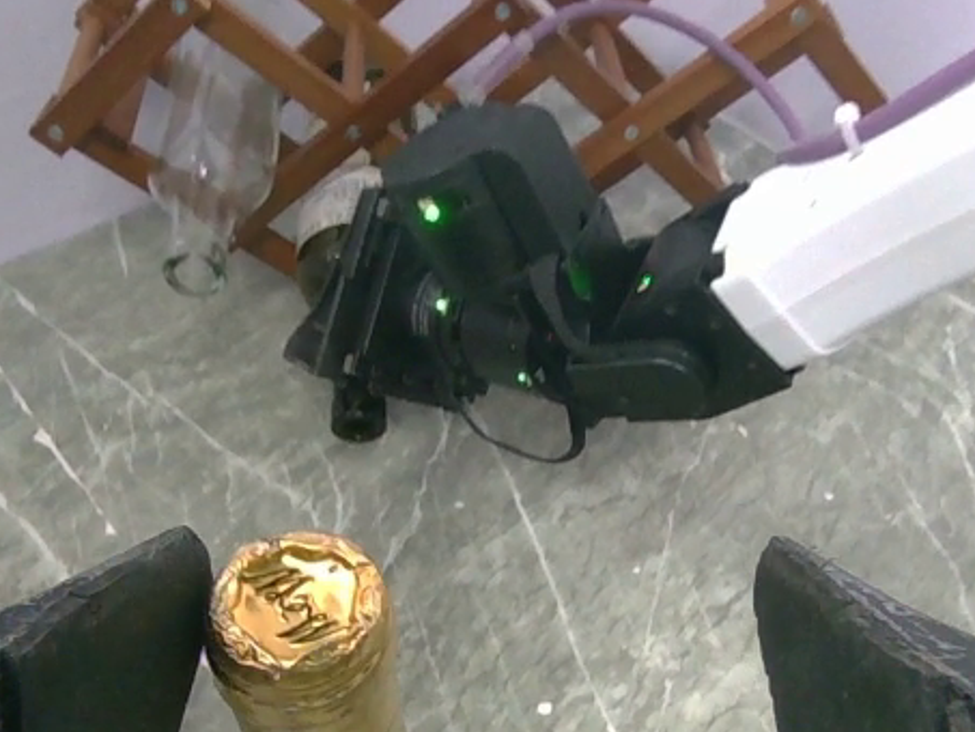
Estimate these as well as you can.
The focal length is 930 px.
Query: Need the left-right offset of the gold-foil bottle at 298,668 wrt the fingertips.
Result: 2.5 centimeters to the left
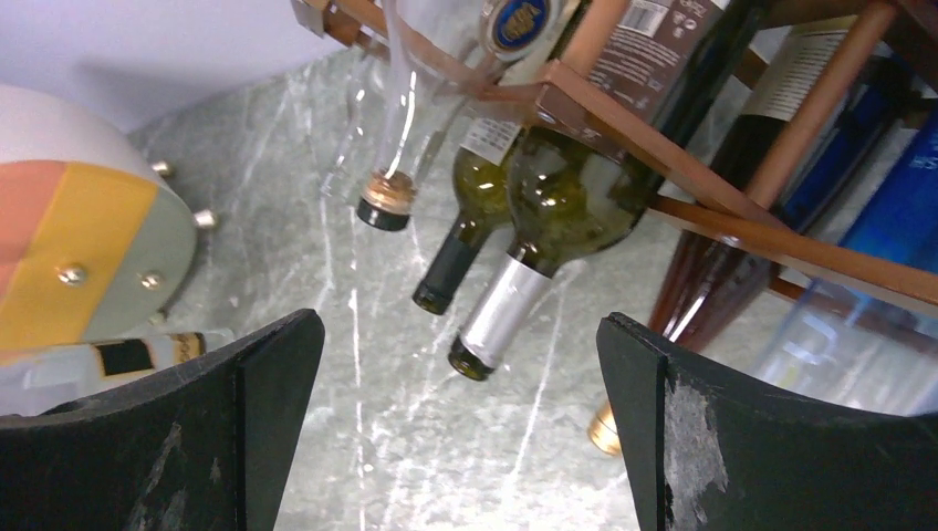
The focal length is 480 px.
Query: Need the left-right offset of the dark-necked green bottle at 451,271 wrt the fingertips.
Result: 1.4 centimeters to the left
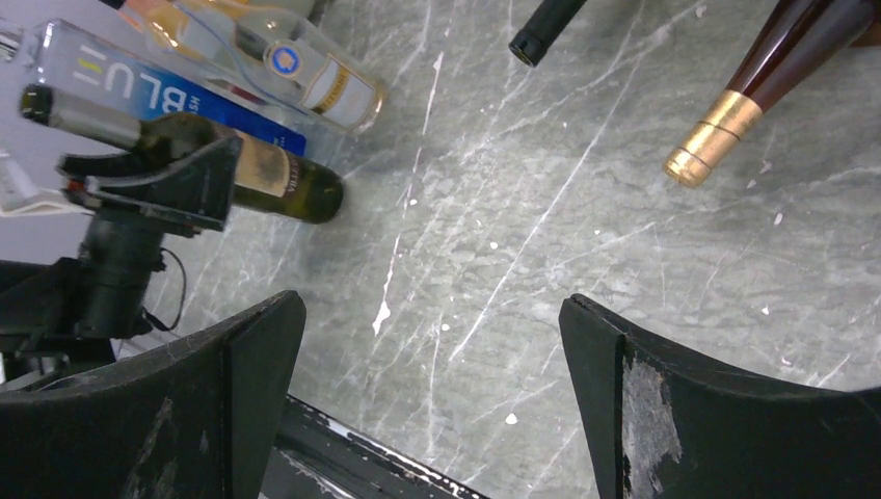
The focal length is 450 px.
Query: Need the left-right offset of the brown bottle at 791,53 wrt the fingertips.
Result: 21.5 centimeters to the right
